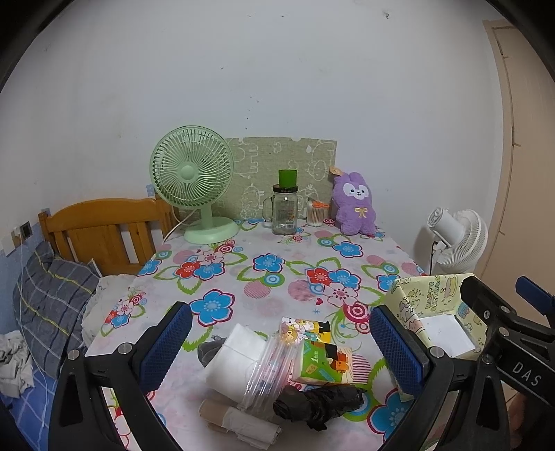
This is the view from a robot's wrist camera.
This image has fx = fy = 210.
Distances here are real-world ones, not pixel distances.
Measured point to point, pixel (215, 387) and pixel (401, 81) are 100 cm apart.
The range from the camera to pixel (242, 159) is 66 cm.
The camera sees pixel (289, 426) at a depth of 18 cm.
